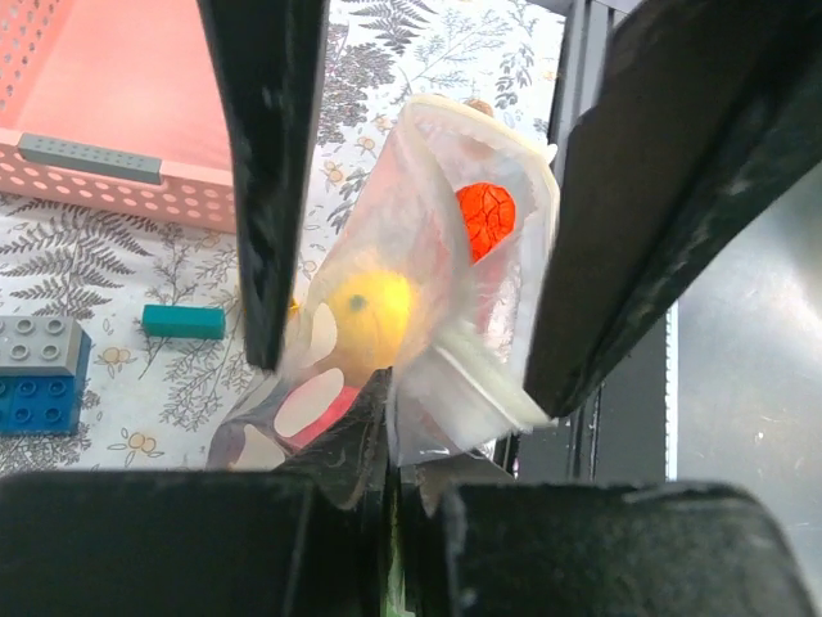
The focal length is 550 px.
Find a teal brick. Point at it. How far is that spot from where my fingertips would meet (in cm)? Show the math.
Where the fingertips would meet: pixel (395, 384), depth ~ 14.9 cm
Teal brick: pixel (183, 321), depth ~ 36.0 cm
Forward = object depth - fingertip depth = 36.0 - 14.9 = 21.1 cm
Right of the fingertips ~ -14.2 cm
Down from the fingertips ~ -1.4 cm
Distance = sqrt(forward**2 + right**2 + down**2) = sqrt(21.1**2 + (-14.2)**2 + (-1.4)**2) = 25.5 cm
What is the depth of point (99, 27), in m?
0.467
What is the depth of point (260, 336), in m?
0.087
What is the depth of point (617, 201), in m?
0.085
